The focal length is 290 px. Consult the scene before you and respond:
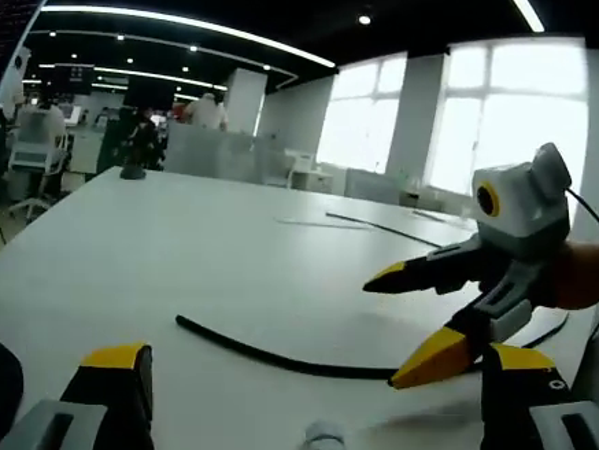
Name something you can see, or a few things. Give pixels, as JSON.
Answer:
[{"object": "cable", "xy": [284, 364]}]

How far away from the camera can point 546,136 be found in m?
1.82

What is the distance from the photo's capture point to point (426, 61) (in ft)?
9.91

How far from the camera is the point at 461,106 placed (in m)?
2.70

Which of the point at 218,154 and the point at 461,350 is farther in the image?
the point at 218,154

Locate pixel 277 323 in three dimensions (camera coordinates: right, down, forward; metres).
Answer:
(-0.020, 0.086, 0.245)

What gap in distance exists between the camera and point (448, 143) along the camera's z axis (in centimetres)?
288.0

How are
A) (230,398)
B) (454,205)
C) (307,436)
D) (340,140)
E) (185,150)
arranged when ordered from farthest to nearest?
(340,140) → (454,205) → (185,150) → (230,398) → (307,436)

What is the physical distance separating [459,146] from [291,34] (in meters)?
3.36

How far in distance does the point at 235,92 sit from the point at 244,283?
243.43 inches

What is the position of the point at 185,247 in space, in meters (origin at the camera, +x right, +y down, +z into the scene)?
(-0.153, 0.031, 0.369)

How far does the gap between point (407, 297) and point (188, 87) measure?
661.3cm

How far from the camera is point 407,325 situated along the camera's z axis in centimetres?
27.6

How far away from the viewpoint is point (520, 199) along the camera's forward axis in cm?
15.3

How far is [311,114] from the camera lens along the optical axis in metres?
5.43

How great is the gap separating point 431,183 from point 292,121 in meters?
3.82

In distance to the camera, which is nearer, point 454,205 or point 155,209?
point 155,209

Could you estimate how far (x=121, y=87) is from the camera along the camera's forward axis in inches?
188.09
